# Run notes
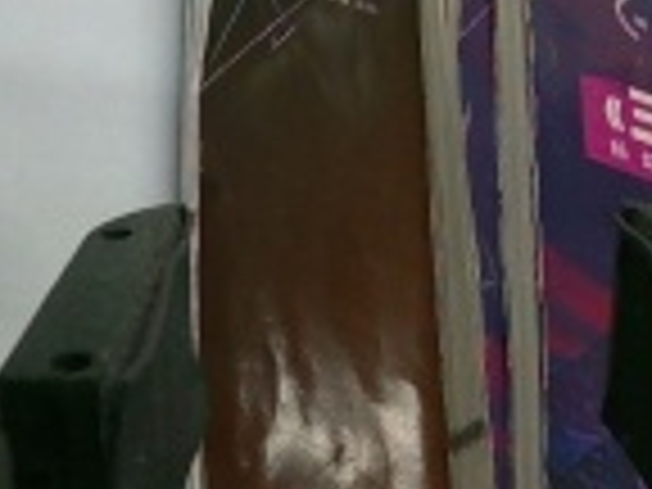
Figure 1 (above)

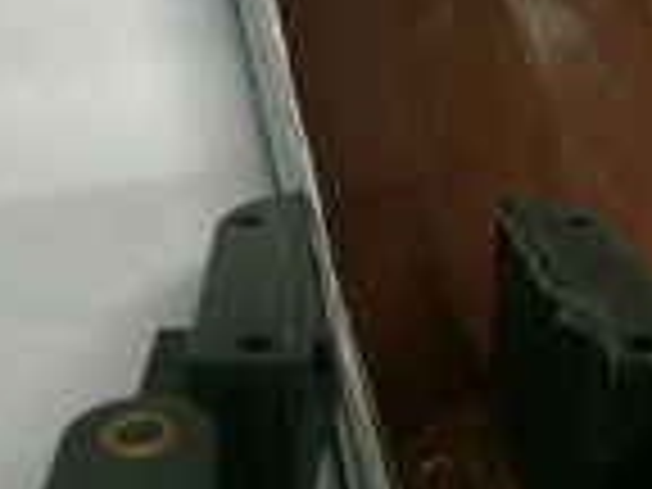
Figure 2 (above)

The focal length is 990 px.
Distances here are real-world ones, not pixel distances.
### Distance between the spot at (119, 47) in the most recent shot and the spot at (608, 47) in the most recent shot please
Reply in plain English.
Straight line: 2.5 in.

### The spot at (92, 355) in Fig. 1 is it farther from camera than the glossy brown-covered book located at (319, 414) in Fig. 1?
No

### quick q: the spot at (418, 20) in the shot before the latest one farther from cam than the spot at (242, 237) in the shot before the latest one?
Yes

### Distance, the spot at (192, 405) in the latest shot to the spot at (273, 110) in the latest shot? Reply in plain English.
Roughly 1.6 in in a straight line.

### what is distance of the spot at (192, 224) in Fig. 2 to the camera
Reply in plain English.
4.0 in.

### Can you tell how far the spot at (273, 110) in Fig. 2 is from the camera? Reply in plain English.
Depth: 4.0 in.

